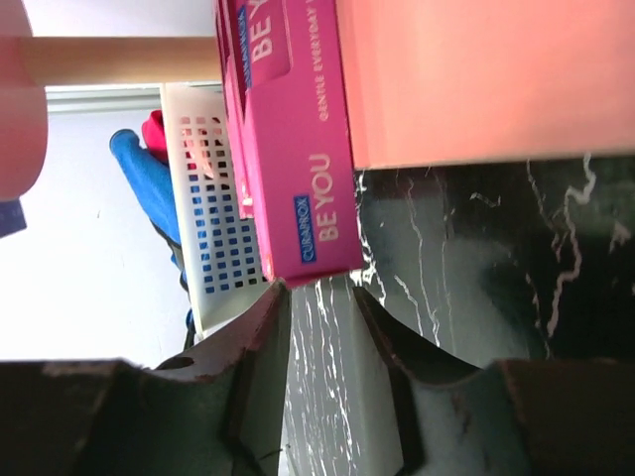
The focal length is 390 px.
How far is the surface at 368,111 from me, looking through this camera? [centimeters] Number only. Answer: 11.5
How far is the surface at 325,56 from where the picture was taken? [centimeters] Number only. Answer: 12.6
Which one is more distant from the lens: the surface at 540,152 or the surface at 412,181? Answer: surface at 412,181
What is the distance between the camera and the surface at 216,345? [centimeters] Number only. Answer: 8.5
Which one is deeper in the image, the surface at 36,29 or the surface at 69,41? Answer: surface at 36,29
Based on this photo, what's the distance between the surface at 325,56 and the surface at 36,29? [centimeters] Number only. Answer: 47.8
